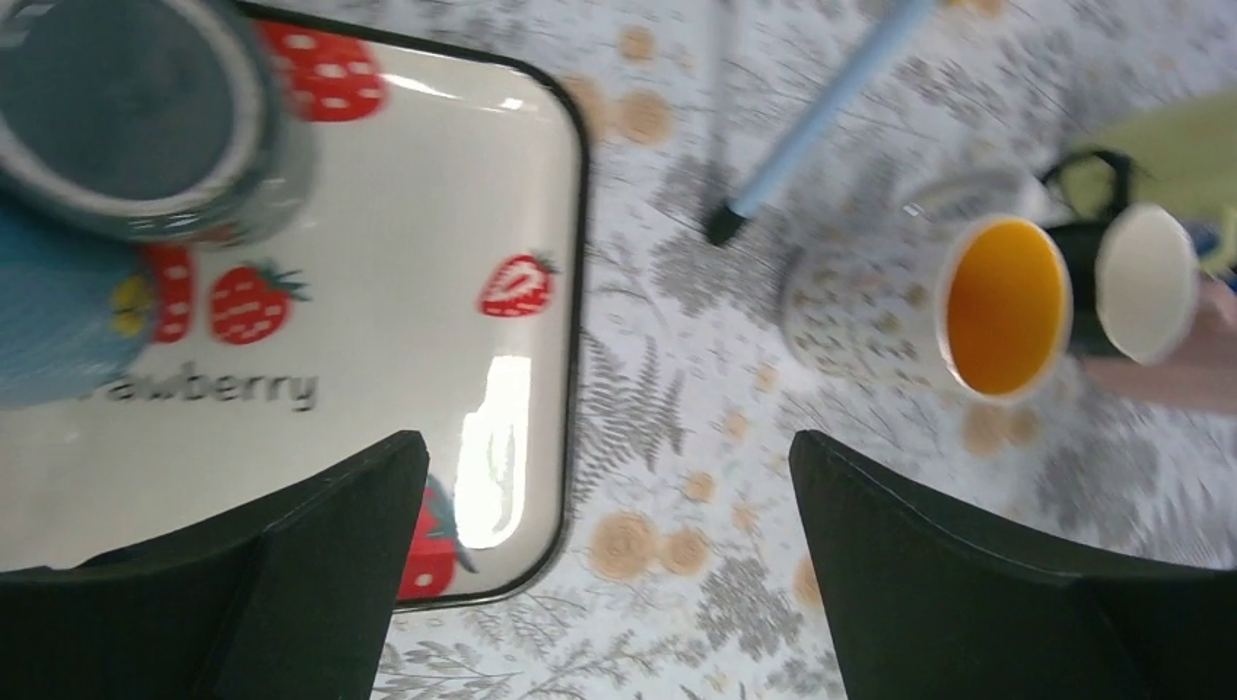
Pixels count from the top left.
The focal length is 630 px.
Give me the width of the mug @ (929, 305), please. Use m. Format: JSON Answer: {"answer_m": 0.077}
How much distance separates the camera from the mug @ (929, 305) in m? Format: JSON Answer: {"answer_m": 0.276}
